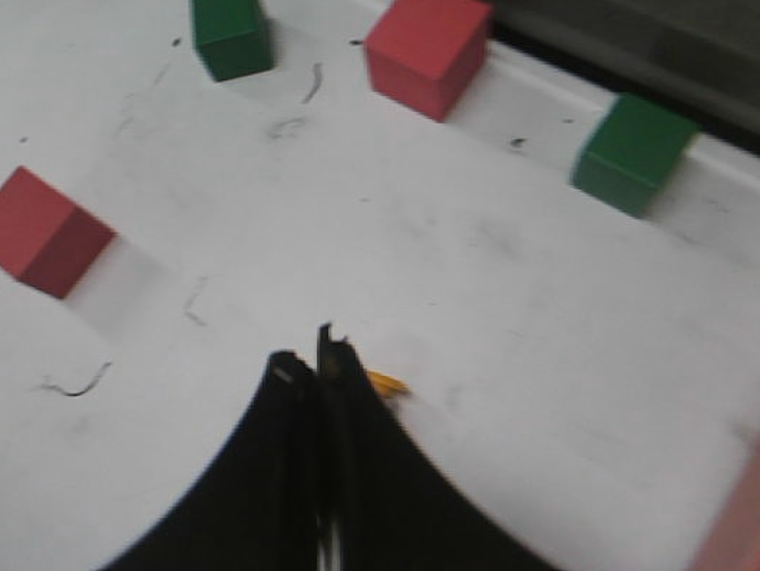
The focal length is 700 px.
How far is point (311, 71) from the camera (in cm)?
52.9
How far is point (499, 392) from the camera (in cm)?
42.4
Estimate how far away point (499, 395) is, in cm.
42.3
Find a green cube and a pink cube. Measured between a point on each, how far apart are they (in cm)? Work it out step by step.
Green cube: pixel (635, 148), depth ≈ 40.5 cm
Pink cube: pixel (425, 46), depth ≈ 44.5 cm
Offset in the image plane ≈ 13.1 cm
Depth offset = 44.5 − 40.5 = 4.0 cm
Distance = √(offset in the image plane² + depth offset²) = √(13.1² + 4.0²) = 13.7 cm
